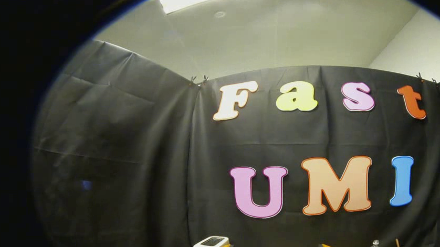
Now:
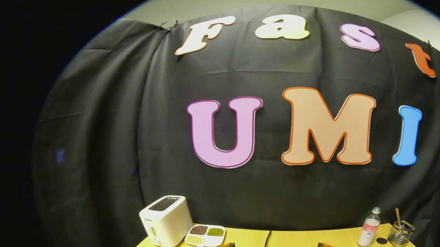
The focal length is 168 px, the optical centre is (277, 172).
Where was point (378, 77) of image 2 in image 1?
[373, 136]
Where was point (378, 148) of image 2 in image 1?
[377, 194]
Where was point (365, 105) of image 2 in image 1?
[362, 165]
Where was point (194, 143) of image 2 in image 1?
[236, 199]
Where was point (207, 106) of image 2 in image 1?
[246, 171]
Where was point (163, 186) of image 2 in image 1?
[208, 228]
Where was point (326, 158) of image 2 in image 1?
[335, 209]
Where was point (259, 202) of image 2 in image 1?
[287, 242]
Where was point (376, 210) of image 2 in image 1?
[376, 241]
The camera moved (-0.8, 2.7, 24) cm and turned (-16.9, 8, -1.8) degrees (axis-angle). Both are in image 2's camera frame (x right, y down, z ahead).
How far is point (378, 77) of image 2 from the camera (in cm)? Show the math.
Same point in image 1: (373, 136)
Lens distortion: too large to triangulate
Depth: about 49.6 cm
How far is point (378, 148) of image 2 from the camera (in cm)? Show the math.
Same point in image 1: (377, 194)
Lens distortion: too large to triangulate
Depth: about 58.3 cm
